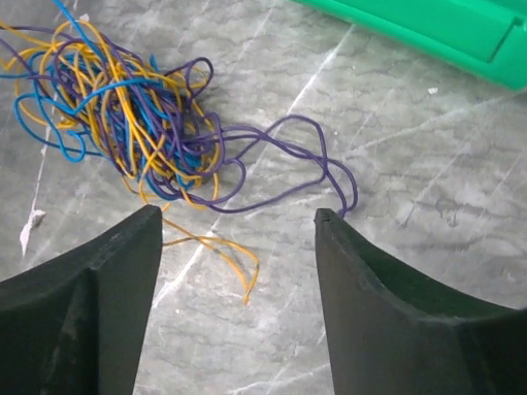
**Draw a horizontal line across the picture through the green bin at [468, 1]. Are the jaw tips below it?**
Yes.

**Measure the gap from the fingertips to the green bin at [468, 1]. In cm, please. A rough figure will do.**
11 cm.

